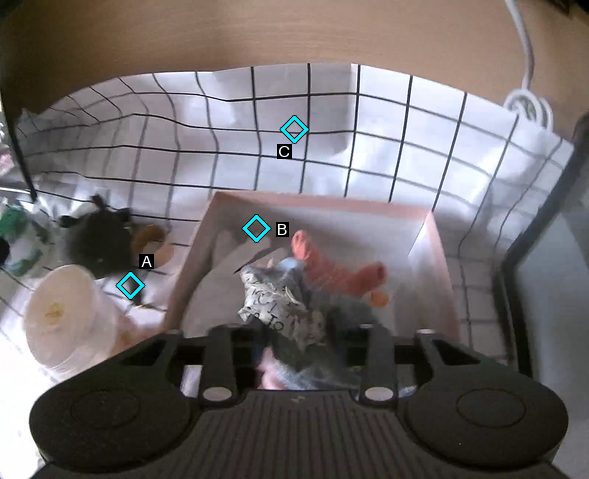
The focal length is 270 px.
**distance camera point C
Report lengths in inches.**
The photo places point C at a depth of 9.4 inches.

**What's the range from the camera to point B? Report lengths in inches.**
The camera depth at point B is 9.9 inches.

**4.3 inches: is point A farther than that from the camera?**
Yep.

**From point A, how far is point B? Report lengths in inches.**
Measured point to point, point A and point B are 5.4 inches apart.

